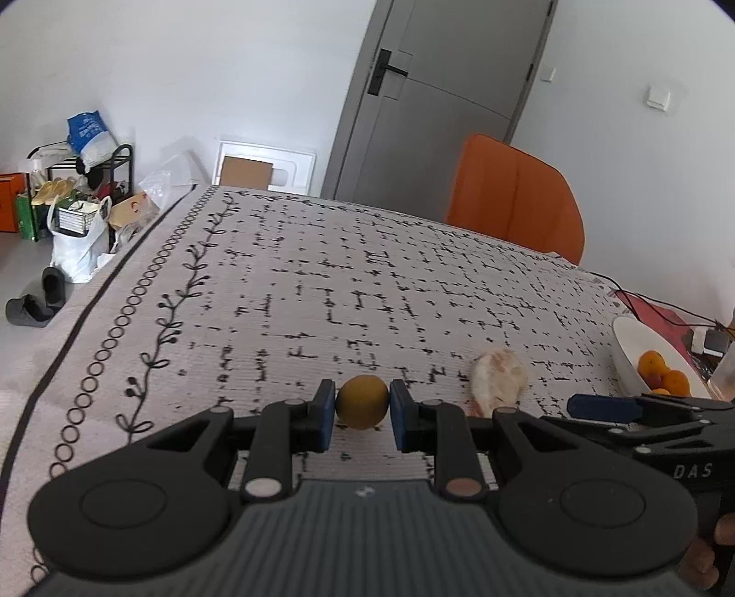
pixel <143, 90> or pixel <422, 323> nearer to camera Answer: pixel <422, 323>
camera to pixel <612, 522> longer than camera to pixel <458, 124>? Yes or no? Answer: no
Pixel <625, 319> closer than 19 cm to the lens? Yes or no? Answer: no
